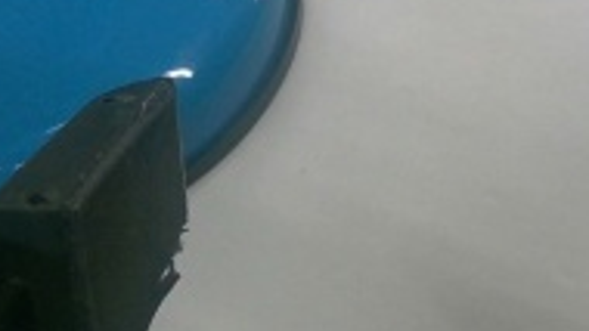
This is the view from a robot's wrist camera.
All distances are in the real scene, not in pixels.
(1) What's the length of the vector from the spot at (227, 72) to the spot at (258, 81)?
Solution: 0.011 m
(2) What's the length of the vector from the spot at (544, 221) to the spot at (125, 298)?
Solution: 0.101 m
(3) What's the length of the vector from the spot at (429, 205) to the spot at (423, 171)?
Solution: 0.009 m
